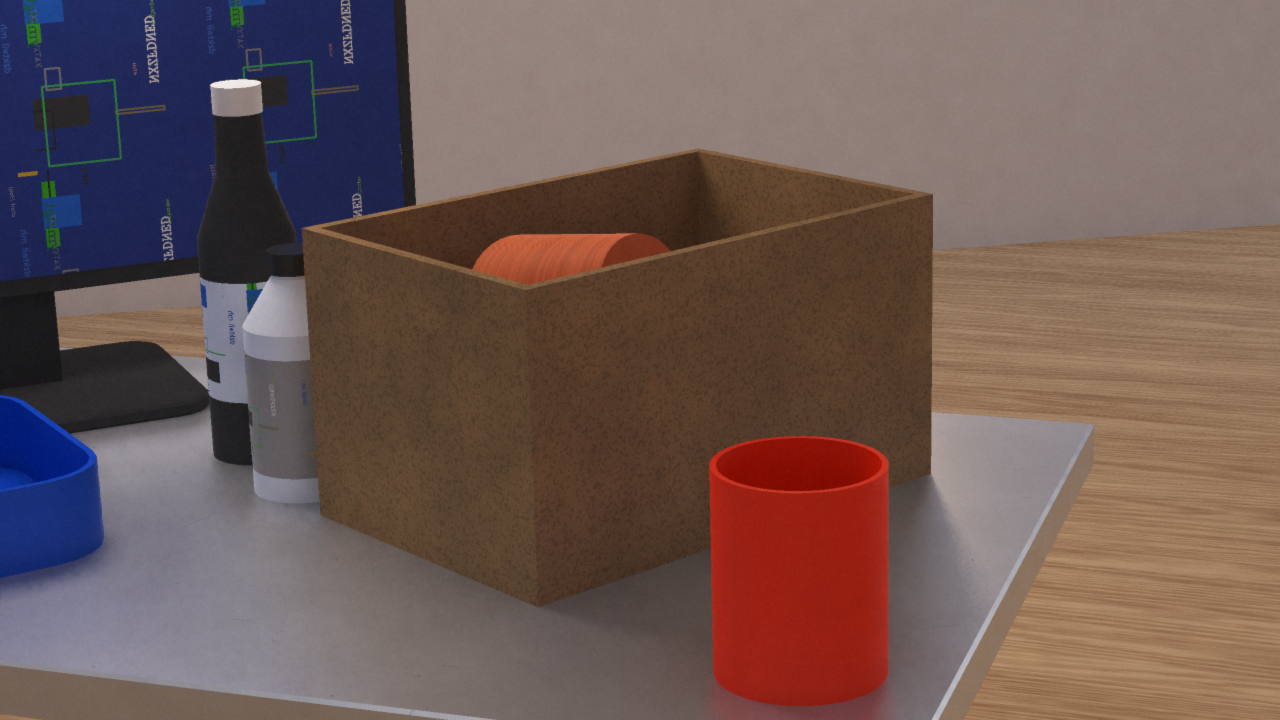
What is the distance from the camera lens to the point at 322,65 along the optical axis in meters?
1.69

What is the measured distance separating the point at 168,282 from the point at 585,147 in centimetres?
76.7

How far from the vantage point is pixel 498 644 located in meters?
1.24

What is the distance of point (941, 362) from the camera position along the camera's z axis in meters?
3.88

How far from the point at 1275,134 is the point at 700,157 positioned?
332.7 centimetres

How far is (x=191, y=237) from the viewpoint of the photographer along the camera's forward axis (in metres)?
1.68

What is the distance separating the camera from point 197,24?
1.65 meters

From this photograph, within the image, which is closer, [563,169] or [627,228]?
[627,228]

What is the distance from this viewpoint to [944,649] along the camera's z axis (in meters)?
1.22

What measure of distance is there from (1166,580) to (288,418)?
1758 mm

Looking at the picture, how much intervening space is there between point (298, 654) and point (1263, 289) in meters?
3.28

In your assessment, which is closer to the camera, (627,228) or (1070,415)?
(627,228)

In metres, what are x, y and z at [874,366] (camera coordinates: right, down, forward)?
(0.134, 0.004, 1.423)

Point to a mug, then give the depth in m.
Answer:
(799, 569), 1.141 m

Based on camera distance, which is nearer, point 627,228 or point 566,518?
point 566,518

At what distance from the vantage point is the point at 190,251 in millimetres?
1682

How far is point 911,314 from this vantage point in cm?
143.6

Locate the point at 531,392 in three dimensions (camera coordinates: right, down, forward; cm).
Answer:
(-5.5, 1.6, 125.6)
